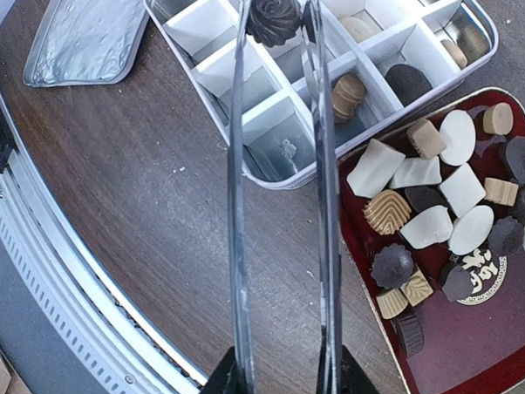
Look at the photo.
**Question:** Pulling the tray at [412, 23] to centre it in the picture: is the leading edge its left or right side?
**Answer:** Left

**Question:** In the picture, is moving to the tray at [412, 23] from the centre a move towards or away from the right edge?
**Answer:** Towards

